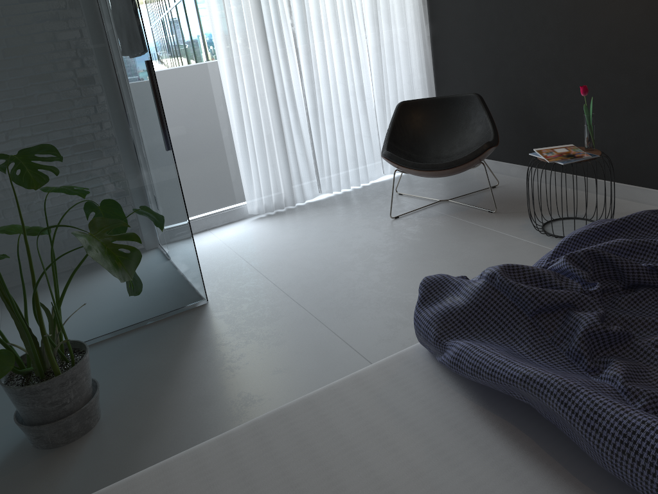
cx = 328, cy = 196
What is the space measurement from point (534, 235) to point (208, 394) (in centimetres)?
199

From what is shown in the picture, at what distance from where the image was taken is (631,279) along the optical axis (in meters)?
1.42

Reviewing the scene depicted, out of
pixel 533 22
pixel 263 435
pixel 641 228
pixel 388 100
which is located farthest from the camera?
pixel 388 100

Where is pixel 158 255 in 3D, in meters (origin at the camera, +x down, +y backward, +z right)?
(0.29, -2.85, -0.86)

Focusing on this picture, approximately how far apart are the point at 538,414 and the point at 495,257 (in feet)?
6.06

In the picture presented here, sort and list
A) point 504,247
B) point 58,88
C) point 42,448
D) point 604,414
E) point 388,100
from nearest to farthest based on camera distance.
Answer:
1. point 604,414
2. point 42,448
3. point 58,88
4. point 504,247
5. point 388,100

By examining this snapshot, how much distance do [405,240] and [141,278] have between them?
1523 mm

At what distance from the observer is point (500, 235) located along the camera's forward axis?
329cm

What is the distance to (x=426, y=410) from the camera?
1.29 metres

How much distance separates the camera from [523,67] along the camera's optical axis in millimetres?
3957

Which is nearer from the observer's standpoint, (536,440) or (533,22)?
(536,440)

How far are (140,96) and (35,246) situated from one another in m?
0.83

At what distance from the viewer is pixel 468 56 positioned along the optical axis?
173 inches

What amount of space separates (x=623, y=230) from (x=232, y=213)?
307 centimetres

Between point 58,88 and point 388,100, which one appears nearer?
point 58,88

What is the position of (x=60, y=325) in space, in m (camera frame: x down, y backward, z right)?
(0.46, -2.02, -0.95)

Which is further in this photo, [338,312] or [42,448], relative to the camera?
[338,312]

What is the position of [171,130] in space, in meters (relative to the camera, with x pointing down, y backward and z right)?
(-0.47, -4.00, -1.11)

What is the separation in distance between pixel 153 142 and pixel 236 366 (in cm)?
113

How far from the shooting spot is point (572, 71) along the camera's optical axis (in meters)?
3.62

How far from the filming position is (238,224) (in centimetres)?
421

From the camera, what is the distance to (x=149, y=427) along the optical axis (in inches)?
82.0

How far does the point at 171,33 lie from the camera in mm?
3884
